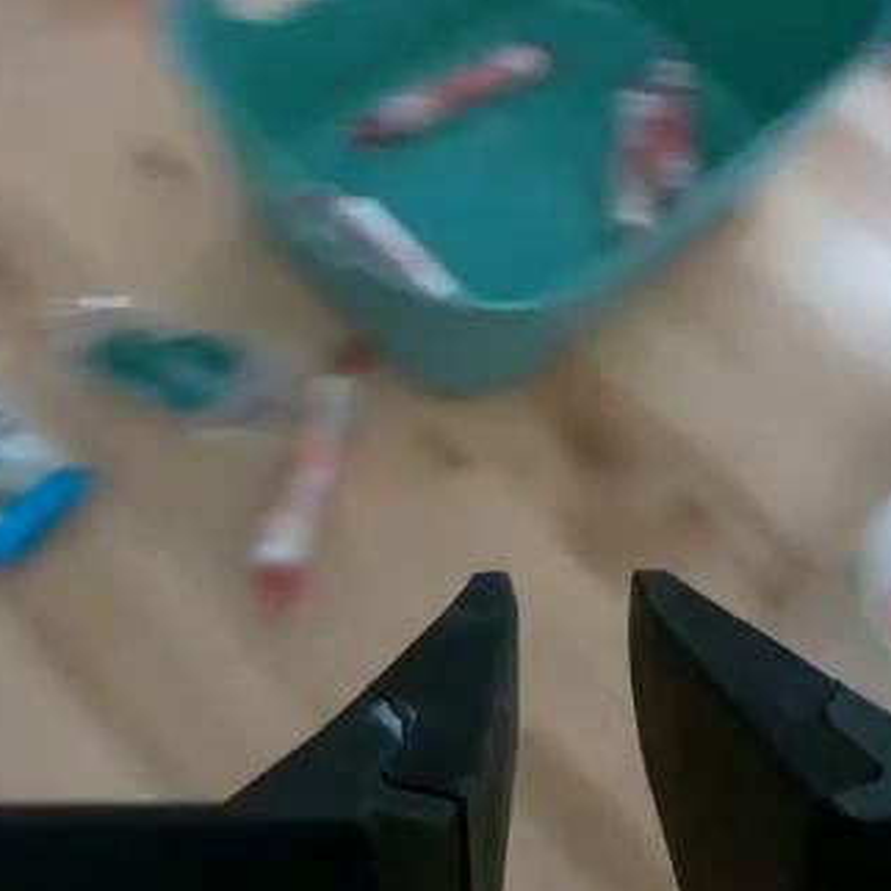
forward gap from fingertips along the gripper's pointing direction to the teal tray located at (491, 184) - 9.5 inches
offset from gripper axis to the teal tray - left by 0.7 inches, up by 1.4 inches
